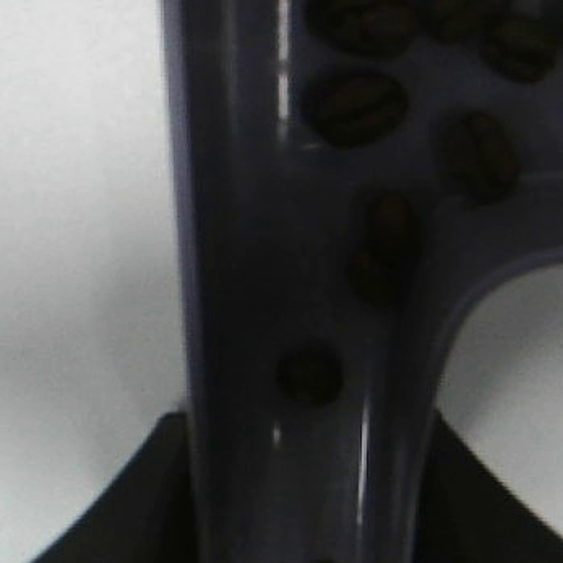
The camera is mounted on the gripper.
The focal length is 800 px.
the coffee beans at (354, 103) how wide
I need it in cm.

Around 1.0 centimetres.

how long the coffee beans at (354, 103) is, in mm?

Around 15 millimetres.

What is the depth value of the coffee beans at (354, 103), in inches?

Around 4.4 inches.

